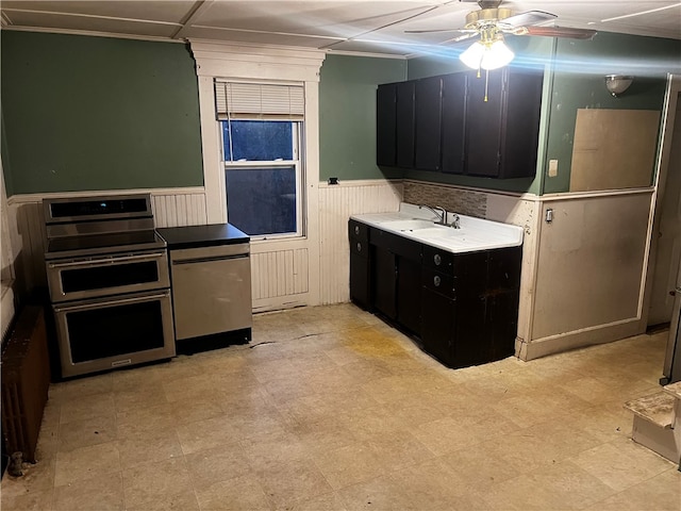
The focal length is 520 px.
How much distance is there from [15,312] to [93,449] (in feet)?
3.65

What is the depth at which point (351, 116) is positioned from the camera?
476cm

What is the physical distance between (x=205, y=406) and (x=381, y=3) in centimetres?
255

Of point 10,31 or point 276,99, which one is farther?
point 276,99

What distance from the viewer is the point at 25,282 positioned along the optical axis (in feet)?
12.1

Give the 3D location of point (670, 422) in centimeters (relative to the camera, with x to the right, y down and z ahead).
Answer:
(170, 86, 265)

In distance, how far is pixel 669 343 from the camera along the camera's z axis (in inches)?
132

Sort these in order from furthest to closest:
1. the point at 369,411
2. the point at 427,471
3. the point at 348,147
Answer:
the point at 348,147
the point at 369,411
the point at 427,471

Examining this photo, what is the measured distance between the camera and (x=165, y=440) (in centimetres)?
282

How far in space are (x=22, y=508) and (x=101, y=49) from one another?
3044 millimetres

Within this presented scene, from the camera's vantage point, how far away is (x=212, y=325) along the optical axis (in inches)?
154

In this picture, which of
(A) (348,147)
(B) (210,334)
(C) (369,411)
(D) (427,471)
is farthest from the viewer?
(A) (348,147)

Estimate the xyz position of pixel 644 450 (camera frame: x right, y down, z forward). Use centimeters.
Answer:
(161, 103, 272)

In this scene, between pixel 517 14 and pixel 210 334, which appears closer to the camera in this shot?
pixel 517 14

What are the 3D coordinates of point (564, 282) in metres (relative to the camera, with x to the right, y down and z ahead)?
(1.66, 0.20, 3.82)

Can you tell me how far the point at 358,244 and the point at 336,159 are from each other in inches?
32.1

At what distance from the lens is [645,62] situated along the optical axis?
3707 mm

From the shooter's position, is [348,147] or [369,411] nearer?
[369,411]

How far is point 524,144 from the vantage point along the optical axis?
3475 millimetres

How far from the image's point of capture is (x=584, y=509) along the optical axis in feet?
7.53

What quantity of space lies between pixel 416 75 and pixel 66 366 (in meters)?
3.73

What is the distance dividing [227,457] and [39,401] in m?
1.17

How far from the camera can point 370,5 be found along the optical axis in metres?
2.85
